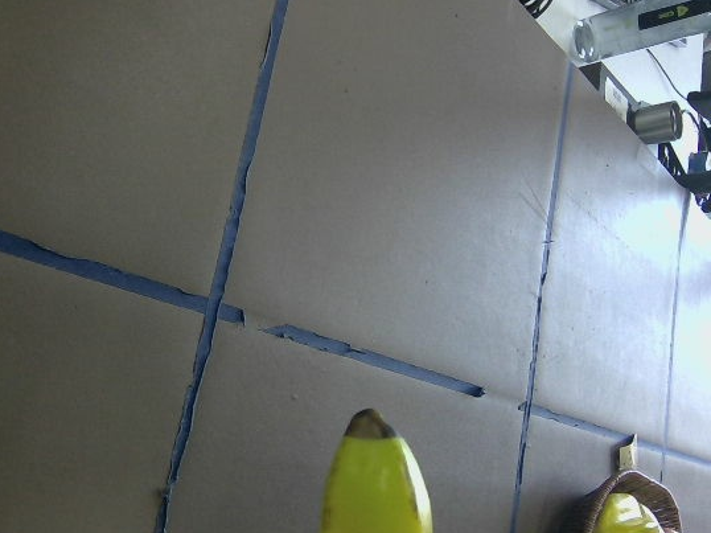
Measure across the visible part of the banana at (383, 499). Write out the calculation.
Actual size ≈ 2.5 cm
Endpoints: (324, 499), (428, 499)
Size in pixels = 428 - 324 = 104 px
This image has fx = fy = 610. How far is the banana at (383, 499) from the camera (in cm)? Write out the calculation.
Distance from the camera = focal length · actual size / size in pixels = 610 · 2.5 / 104 = 14.7 cm
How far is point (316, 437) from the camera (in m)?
0.429
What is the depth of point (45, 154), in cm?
31.1
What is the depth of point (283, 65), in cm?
41.8
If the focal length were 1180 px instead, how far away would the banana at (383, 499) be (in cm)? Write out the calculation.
Distance from the camera = focal length · actual size / size in pixels = 1180 · 2.5 / 104 = 28.4 cm
